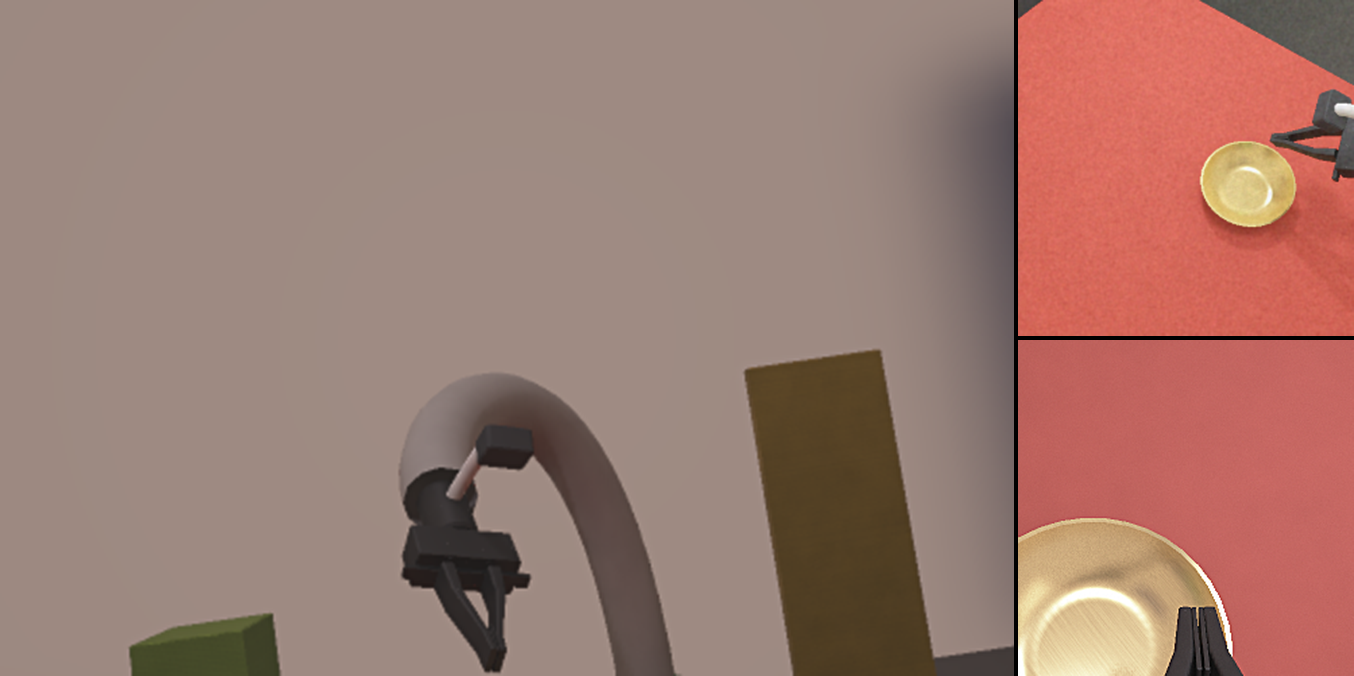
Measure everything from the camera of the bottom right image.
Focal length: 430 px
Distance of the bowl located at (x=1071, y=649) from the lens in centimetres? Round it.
27
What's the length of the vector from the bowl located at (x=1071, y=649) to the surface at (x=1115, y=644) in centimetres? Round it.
3
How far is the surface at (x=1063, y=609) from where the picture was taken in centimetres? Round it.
28
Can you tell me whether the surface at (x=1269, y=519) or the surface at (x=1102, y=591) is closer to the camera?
surface at (x=1102, y=591)
